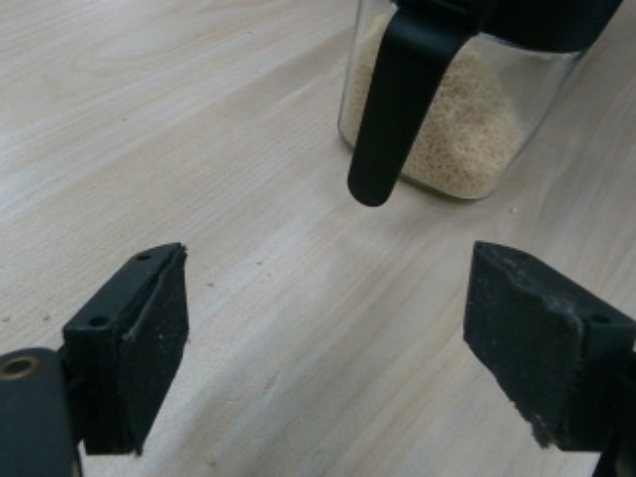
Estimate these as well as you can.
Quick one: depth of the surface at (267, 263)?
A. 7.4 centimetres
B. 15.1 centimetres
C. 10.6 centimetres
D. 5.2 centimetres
B
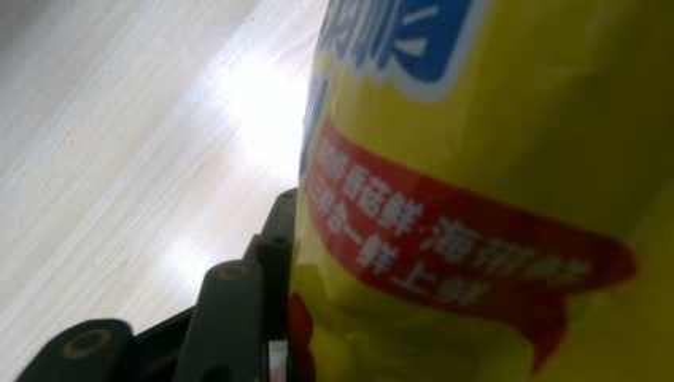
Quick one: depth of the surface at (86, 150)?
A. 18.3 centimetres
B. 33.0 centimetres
A
